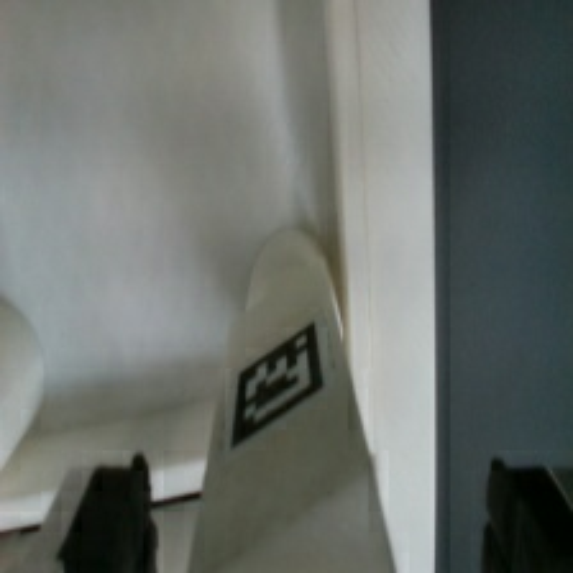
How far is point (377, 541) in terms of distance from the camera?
0.066m

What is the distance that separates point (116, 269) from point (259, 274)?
0.188 feet

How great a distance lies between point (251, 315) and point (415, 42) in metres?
0.065

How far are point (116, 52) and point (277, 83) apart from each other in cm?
5.7

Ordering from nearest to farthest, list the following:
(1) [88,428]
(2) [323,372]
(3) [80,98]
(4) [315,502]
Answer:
(4) [315,502] < (2) [323,372] < (3) [80,98] < (1) [88,428]

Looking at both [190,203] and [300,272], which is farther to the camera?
[190,203]

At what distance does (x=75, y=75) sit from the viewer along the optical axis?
5.69 inches

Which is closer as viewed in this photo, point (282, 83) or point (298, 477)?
point (298, 477)

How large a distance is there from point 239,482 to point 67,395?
12.3 centimetres

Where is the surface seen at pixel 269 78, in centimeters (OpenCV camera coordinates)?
(-0.8, -4.1, 14.6)

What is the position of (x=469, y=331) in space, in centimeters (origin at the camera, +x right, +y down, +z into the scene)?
(7.4, 1.1, 16.7)

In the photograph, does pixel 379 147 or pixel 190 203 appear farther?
pixel 190 203

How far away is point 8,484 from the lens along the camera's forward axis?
149 mm

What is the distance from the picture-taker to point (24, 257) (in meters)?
0.156

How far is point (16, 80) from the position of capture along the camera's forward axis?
144 millimetres

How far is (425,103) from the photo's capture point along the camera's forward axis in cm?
12.0

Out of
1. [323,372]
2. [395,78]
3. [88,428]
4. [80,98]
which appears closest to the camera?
[323,372]

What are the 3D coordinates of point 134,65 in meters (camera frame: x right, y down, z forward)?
(-0.056, -0.043, 0.144)

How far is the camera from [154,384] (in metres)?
0.166

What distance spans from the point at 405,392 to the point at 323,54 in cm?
7.3

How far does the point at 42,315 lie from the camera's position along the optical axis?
0.525ft

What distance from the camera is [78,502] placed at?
7.4 centimetres

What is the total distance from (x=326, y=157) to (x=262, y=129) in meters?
0.025
